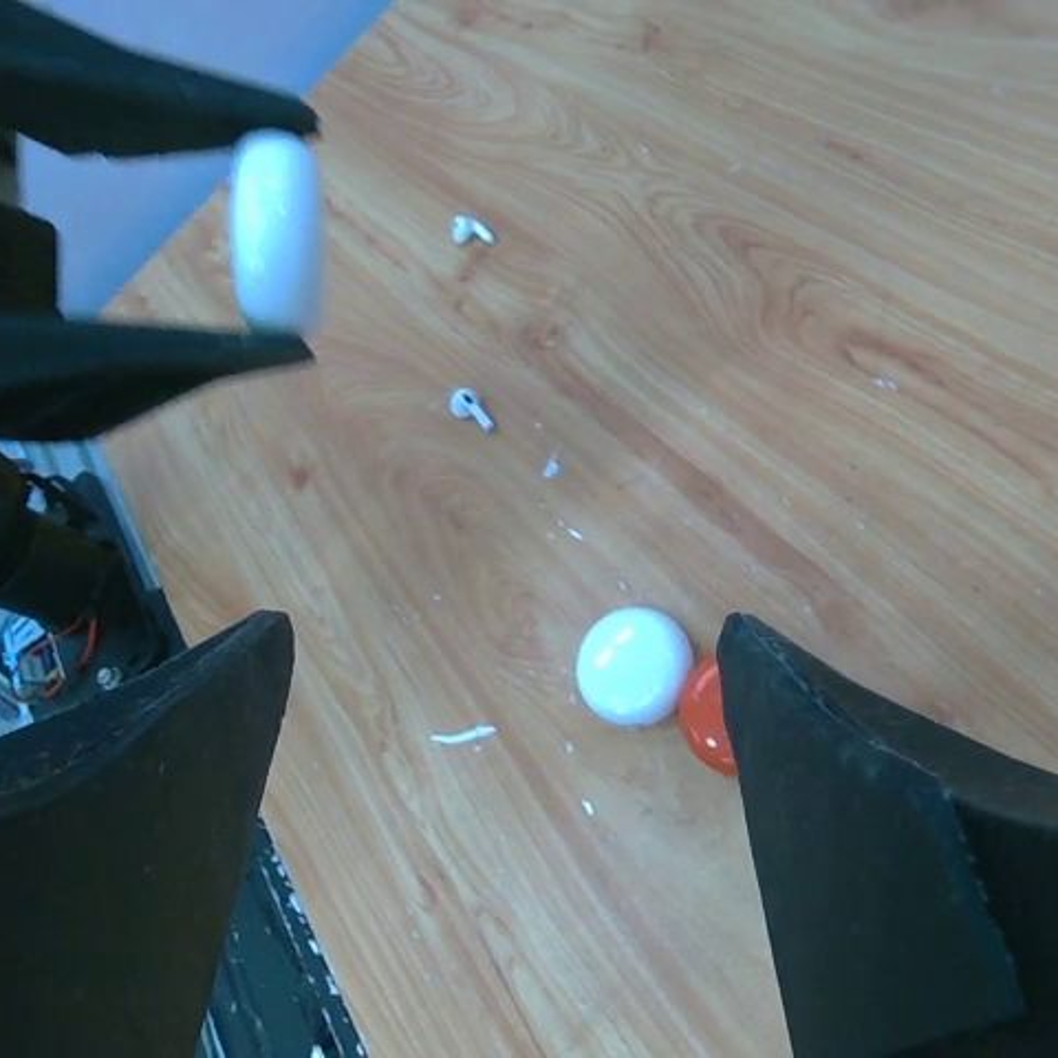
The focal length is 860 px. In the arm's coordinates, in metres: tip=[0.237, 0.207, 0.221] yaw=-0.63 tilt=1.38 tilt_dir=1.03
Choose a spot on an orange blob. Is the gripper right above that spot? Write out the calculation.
Orange blob: at (702, 704)
Going straight down, the gripper lands at: (771, 820)
Offset right in the image ≈ -0.016 m
Offset up in the image ≈ 0.041 m
Image right, in the arm's axes = (cos(yaw), sin(yaw)) = (cos(-0.63), sin(-0.63)) = (0.808, -0.589)
Image up, in the arm's axes = (-sin(yaw), cos(yaw)) = (0.589, 0.808)
Move = offset right × image right + offset up × image up = -0.016 × (0.808, -0.589) + 0.041 × (0.589, 0.808) = (0.011, 0.043) m
Target = tip + move = (0.237, 0.207) + (0.011, 0.043) = (0.248, 0.250) m
Length of the move = √(0.011² + 0.043²) = 0.044 m
Lined up (within 0.02 m)? 0.044 ≥ 0.02, so no
